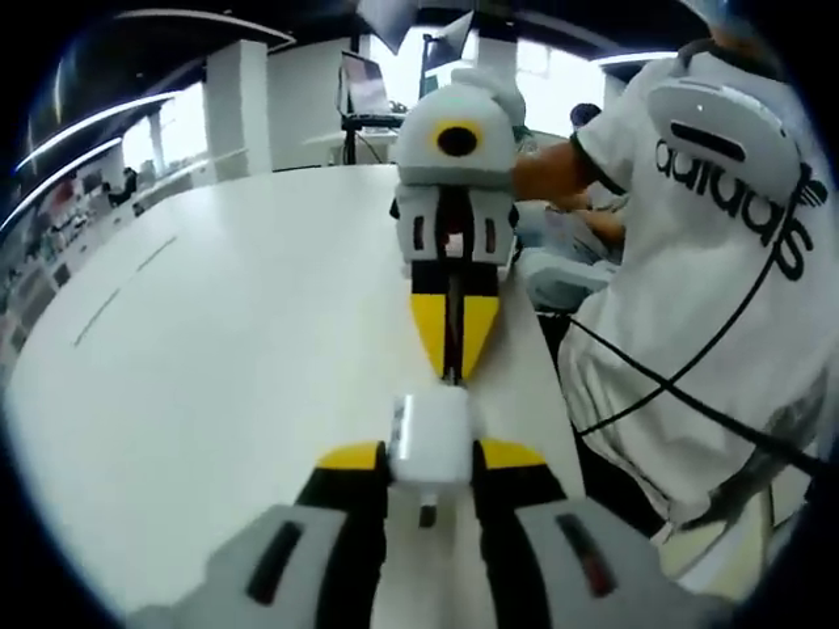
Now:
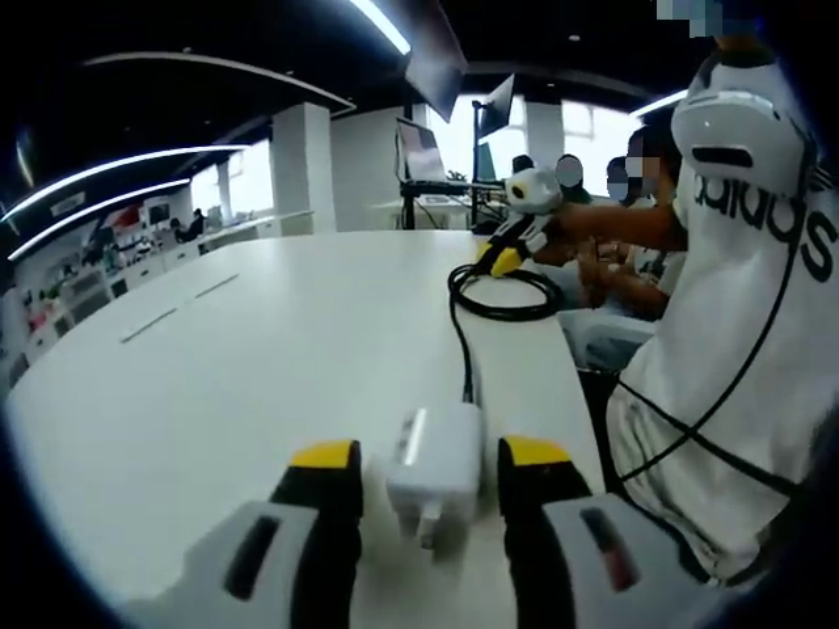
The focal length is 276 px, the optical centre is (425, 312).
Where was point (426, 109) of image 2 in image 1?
[372, 40]
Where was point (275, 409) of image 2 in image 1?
[247, 397]
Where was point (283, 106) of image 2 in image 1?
[218, 46]
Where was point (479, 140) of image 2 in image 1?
[426, 72]
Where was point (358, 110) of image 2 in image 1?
[298, 43]
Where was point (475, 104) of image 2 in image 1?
[426, 37]
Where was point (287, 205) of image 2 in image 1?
[222, 146]
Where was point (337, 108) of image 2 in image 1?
[275, 42]
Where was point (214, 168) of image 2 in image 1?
[145, 120]
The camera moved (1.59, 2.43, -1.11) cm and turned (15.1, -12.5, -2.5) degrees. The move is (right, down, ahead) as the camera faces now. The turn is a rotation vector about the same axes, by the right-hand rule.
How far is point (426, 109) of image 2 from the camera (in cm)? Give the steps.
In image 1: (372, 40)
Lens distortion: too large to triangulate
Depth by eye ≈ 383.8 cm
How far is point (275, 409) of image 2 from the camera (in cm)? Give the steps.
In image 1: (247, 397)
Lens distortion: too large to triangulate
Depth by eye ≈ 16.1 cm
